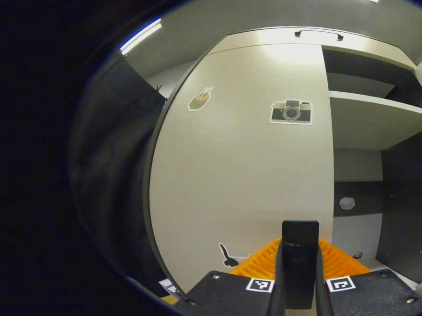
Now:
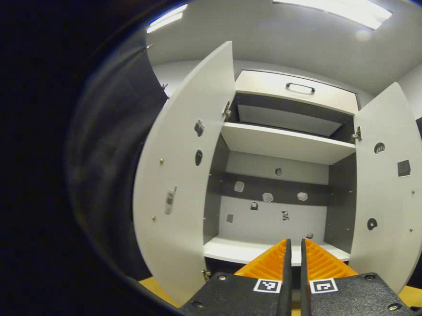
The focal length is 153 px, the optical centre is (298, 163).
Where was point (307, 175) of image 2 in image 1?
[349, 169]
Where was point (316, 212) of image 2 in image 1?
[368, 225]
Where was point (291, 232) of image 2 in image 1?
hidden
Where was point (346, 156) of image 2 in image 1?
[414, 134]
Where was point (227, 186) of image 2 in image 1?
hidden
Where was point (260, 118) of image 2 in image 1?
hidden
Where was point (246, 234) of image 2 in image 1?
hidden
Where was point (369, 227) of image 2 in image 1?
out of view
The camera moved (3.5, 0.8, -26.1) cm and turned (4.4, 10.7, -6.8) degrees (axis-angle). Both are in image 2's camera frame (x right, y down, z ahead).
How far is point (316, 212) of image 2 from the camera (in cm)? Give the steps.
Match in image 1: (368, 225)
Lens distortion: too large to triangulate
Depth by eye ≈ 73.5 cm
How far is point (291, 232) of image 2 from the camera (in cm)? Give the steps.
Match in image 1: hidden, so can't triangulate
Depth by eye ≈ 68.9 cm
